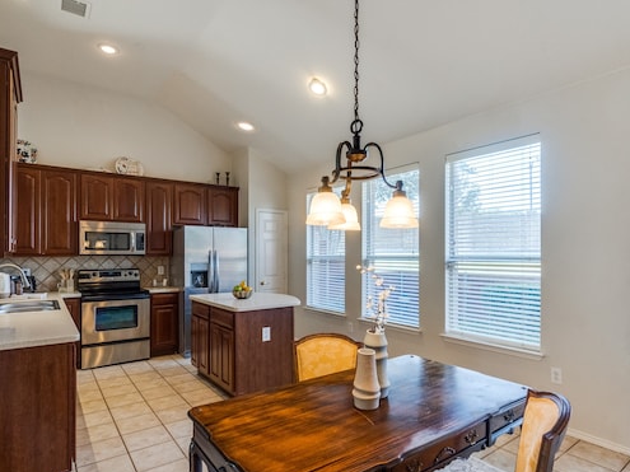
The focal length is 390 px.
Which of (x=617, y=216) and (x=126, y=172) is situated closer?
(x=617, y=216)

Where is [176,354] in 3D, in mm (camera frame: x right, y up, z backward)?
(-1891, -1624, -5312)

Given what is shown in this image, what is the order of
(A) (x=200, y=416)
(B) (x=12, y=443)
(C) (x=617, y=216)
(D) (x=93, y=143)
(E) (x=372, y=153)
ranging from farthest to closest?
(D) (x=93, y=143)
(E) (x=372, y=153)
(C) (x=617, y=216)
(B) (x=12, y=443)
(A) (x=200, y=416)

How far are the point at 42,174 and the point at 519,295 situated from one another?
532 cm

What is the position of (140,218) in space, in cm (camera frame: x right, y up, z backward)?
(-236, 23, -535)

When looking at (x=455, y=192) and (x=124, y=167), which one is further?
(x=124, y=167)

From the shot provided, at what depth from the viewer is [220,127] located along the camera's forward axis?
5.74m

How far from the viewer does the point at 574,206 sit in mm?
2839

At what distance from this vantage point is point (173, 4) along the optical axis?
3632 mm

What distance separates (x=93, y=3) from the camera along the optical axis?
3.60m

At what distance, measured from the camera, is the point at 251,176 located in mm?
5899

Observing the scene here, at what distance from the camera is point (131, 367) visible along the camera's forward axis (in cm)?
478

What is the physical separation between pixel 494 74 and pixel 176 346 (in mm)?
4888

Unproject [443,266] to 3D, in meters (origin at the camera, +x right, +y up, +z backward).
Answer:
(1.25, -0.30, -3.72)

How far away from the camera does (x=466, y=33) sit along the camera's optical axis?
2.81m

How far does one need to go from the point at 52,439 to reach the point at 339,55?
3.51 m

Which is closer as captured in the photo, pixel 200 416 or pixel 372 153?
pixel 200 416

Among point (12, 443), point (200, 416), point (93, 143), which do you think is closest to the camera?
point (200, 416)

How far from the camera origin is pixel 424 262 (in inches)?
154

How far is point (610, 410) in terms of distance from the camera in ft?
8.57

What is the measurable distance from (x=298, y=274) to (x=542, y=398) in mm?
4640

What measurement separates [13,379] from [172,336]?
3.22 m

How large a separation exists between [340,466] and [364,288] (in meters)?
3.55
